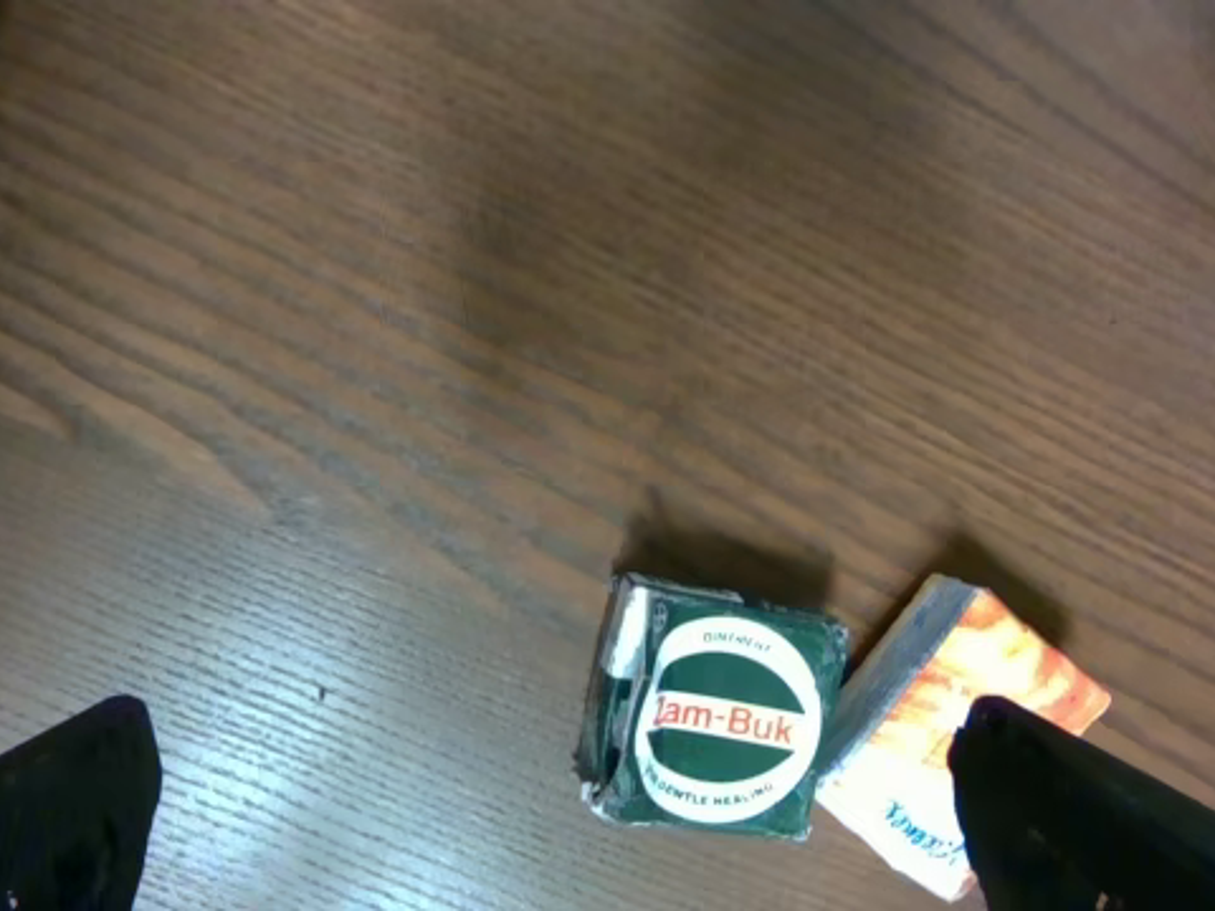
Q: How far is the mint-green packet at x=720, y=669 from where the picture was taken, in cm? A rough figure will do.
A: 22
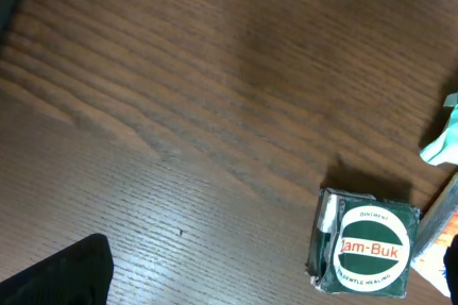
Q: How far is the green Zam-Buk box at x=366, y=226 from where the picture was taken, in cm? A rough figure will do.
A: 22
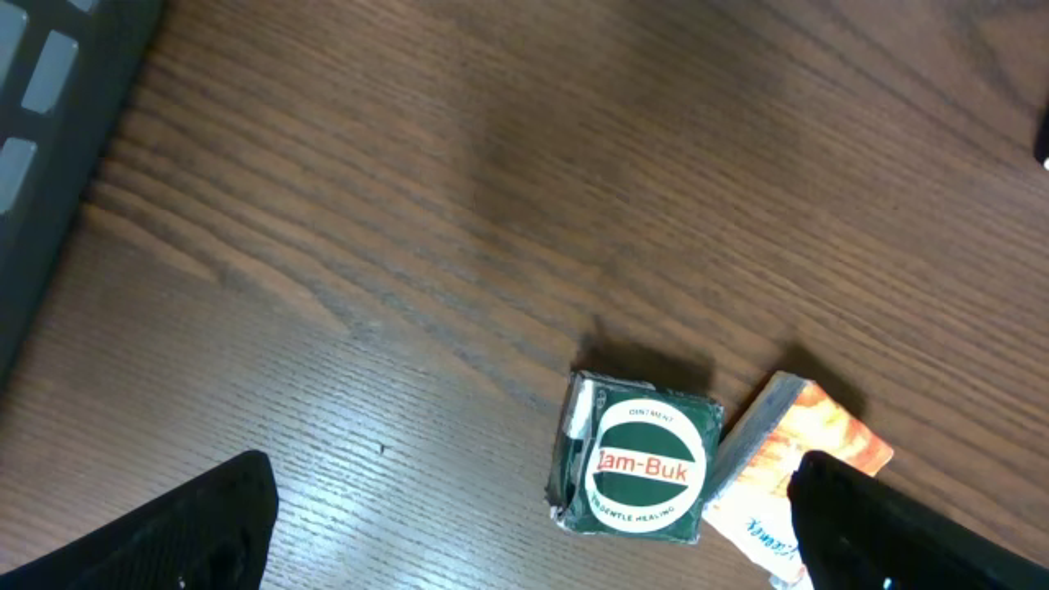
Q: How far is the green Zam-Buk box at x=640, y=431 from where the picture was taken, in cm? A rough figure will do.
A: 21
